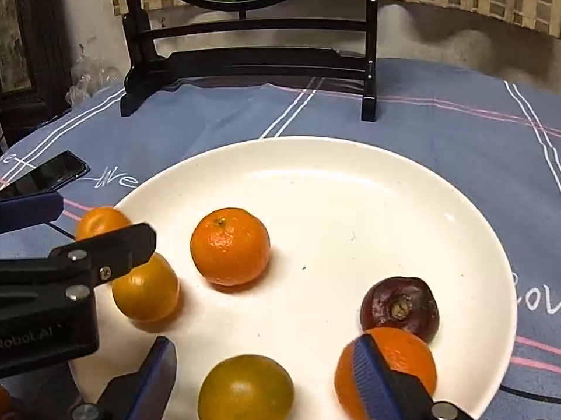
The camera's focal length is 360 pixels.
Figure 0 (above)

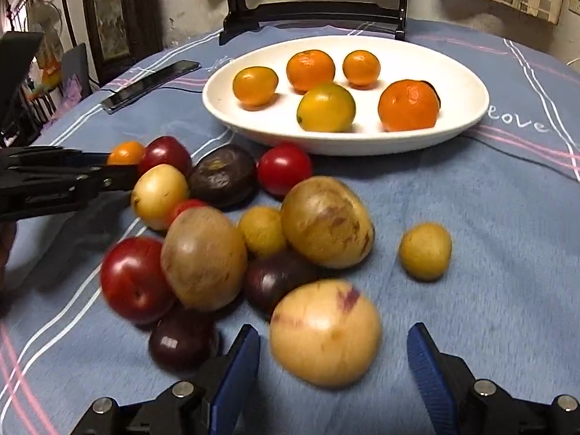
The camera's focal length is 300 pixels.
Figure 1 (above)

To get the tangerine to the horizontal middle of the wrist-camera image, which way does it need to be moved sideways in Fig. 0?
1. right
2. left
1
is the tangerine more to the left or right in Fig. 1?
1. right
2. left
1
